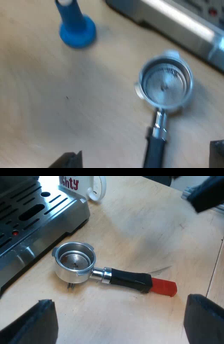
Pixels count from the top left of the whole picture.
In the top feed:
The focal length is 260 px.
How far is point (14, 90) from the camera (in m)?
0.35
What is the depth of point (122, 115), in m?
0.34
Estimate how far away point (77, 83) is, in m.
0.36
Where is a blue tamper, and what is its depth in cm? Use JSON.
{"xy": [76, 25], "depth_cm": 34.5}
